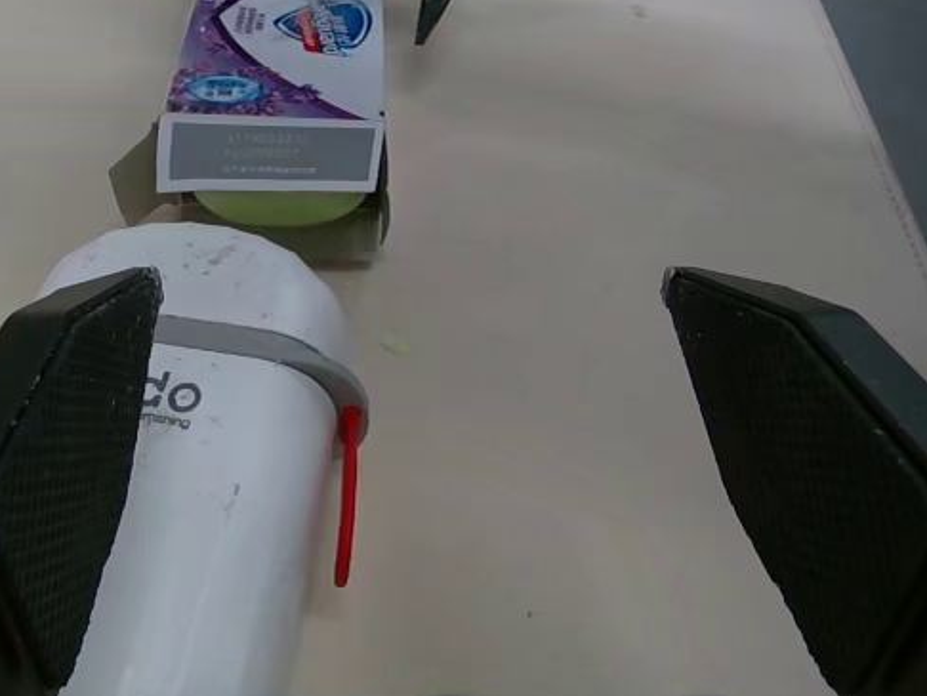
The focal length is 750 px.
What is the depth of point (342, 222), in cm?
22.3
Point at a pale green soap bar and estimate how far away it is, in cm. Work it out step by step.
Pixel: (281, 199)
Opposite edges: (208, 209), (355, 209)
Size in the image = 355 - 208 = 147 px
True size ≈ 4.0 cm
Distance = focal length · true size / size in the image = 750 · 4.0 / 147 = 20.4 cm
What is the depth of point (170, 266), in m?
0.160
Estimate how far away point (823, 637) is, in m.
0.071
